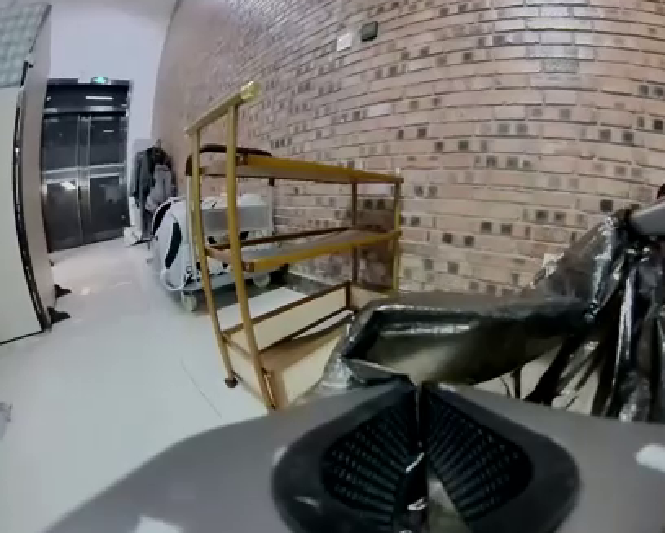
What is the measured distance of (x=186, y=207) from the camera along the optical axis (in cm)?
116.6

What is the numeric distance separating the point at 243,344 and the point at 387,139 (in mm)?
956

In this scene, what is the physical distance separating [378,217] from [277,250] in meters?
0.562

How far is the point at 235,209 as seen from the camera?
0.500m

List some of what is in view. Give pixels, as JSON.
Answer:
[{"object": "bag", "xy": [470, 333]}]

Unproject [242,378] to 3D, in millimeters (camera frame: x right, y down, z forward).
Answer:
(-298, 348, 765)

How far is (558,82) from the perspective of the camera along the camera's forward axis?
45.5 centimetres

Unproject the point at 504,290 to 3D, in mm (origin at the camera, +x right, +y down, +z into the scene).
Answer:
(618, 94, 747)

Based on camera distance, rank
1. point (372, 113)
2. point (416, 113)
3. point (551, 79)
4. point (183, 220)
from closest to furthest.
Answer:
point (551, 79) < point (416, 113) < point (372, 113) < point (183, 220)

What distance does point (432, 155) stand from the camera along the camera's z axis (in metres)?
0.836

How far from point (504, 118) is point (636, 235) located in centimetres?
76.4

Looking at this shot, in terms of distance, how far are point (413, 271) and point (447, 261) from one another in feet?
0.540

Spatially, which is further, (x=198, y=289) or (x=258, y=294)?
(x=258, y=294)

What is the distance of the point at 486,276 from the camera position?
30.95 inches

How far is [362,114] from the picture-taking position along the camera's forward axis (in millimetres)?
1018

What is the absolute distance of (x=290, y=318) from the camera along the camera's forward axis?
3.228ft

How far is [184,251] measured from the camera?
120.5 cm

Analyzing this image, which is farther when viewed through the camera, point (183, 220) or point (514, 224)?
point (183, 220)
